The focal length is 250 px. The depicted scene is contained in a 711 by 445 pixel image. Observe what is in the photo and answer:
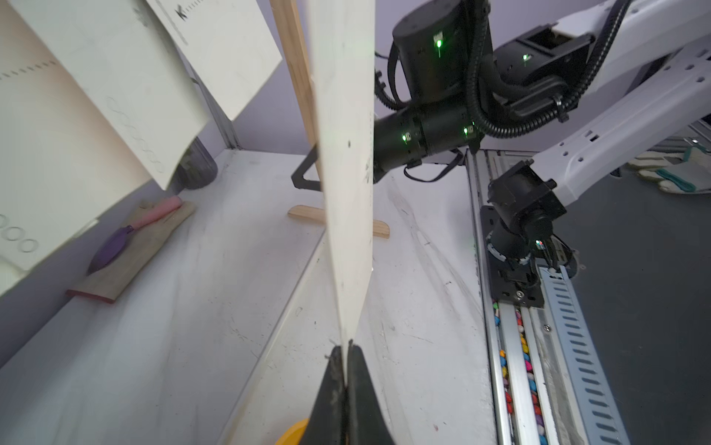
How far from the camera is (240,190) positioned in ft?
2.075

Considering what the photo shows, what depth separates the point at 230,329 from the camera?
395 mm

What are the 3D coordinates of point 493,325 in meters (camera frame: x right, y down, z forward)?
(0.211, 0.146, 0.367)

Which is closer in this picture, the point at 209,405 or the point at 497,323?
the point at 209,405

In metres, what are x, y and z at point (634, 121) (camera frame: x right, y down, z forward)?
(0.323, -0.103, 0.282)

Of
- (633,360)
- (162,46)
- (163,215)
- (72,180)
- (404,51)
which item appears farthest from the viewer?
(163,215)

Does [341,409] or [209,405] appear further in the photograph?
[209,405]

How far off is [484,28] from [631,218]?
52.5 centimetres

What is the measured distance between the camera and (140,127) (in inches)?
6.56

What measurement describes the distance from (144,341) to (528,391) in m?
0.553

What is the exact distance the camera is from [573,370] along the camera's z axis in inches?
12.67

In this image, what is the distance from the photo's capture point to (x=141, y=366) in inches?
14.43

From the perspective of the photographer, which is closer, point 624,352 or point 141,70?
point 141,70

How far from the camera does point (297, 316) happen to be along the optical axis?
39.9cm

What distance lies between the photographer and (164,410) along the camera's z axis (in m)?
0.327

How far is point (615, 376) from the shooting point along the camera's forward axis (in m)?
0.313

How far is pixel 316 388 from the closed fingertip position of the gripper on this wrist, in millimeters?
286

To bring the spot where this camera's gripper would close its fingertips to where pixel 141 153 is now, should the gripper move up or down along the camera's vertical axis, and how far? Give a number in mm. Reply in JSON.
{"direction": "up", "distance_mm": 92}

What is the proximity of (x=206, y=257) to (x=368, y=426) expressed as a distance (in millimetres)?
522

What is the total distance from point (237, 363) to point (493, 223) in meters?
0.494

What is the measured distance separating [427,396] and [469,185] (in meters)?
0.428

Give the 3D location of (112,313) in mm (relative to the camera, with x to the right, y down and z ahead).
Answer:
(-408, 152, 428)

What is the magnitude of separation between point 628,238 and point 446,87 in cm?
48.5

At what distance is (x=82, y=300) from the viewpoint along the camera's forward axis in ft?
1.480

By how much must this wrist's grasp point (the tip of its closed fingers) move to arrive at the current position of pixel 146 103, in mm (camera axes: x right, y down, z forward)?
(-140, -124, 75)

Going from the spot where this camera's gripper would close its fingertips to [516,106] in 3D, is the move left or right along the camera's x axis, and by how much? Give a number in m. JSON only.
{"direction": "right", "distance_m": 0.148}

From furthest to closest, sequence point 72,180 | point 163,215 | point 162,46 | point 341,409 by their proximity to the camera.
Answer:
1. point 163,215
2. point 162,46
3. point 72,180
4. point 341,409
